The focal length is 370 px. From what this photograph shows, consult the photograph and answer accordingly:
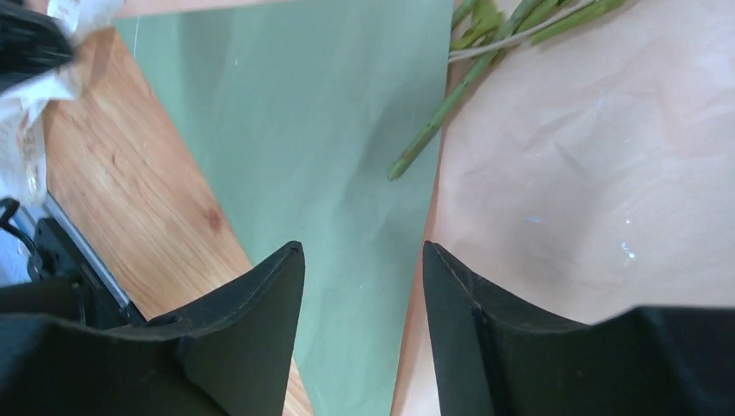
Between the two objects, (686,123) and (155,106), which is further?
(155,106)

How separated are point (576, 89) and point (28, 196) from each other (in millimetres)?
475

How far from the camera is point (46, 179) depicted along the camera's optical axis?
367 millimetres

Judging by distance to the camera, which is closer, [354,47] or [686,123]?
[686,123]

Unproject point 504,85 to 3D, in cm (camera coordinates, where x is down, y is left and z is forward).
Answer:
(-4.9, -5.7, 14.9)

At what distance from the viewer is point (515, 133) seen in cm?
14.8

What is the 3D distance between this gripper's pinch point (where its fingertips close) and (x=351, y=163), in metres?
0.06

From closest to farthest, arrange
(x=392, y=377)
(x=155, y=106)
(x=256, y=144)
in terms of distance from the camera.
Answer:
(x=392, y=377)
(x=256, y=144)
(x=155, y=106)

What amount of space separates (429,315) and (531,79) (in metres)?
0.10

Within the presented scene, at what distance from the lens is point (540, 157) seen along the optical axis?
5.64 inches

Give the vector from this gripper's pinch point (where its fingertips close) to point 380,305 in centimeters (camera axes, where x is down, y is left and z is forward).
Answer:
(3.1, -1.4, 3.5)

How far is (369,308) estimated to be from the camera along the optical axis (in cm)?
18.7

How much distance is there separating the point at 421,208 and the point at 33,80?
146 mm

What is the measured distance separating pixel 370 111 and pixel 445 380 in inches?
4.99

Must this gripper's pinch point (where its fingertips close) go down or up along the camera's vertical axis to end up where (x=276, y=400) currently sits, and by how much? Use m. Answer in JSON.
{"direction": "down", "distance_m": 0.036}

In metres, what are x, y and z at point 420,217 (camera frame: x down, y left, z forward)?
(0.005, -0.026, 0.171)

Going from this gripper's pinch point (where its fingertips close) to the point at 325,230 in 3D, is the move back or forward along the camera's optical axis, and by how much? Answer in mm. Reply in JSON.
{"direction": "forward", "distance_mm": 51}

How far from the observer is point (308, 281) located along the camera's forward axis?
0.21 meters

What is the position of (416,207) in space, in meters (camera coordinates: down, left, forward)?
(0.001, -0.024, 0.172)

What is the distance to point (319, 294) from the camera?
20.4 centimetres

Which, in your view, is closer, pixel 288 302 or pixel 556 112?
pixel 288 302

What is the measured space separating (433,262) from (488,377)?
0.180 feet

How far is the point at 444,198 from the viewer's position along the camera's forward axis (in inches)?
6.47

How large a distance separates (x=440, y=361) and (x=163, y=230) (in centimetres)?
23.9

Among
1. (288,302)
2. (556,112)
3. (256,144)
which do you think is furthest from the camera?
(256,144)

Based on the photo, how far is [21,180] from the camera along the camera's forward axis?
13.78 inches

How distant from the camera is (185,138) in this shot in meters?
0.26
